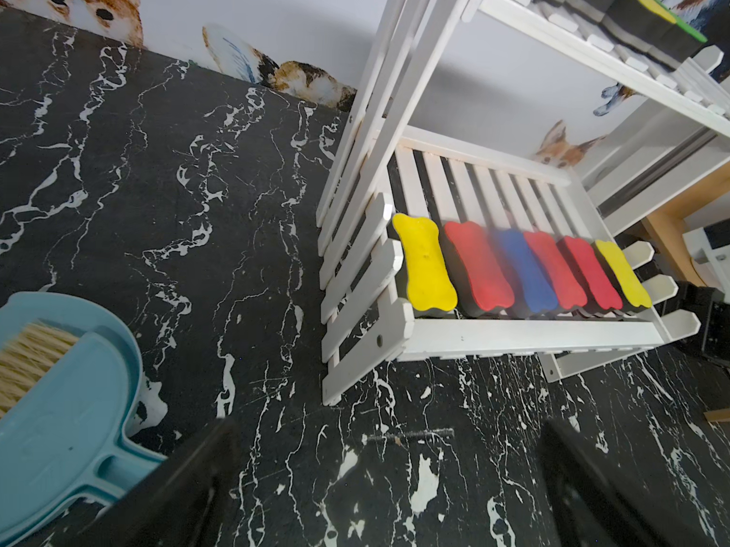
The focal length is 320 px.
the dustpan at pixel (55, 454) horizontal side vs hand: left
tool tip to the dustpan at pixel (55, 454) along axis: 0.060 m
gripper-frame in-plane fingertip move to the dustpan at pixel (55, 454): 0.205 m left / 0.102 m down
